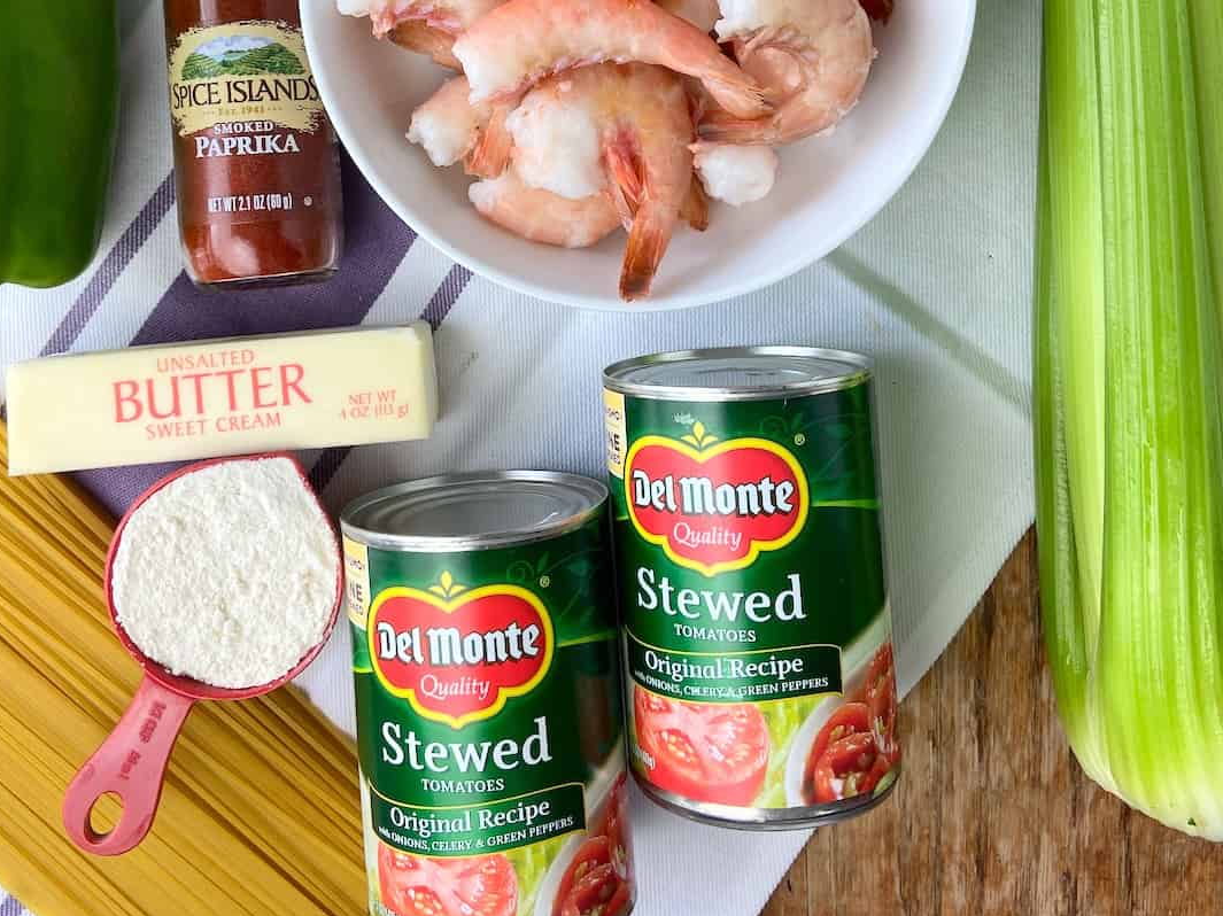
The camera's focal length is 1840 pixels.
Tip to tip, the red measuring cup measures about 12.4 centimetres.
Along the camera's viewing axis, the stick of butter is 52.2 centimetres out.
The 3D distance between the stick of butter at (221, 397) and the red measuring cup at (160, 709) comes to 9.0 centimetres.
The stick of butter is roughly 3.2 centimetres across.
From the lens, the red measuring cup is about 52.0 centimetres away.
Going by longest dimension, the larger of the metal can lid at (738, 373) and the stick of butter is the stick of butter.
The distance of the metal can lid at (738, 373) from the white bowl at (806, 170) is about 6.3 centimetres.
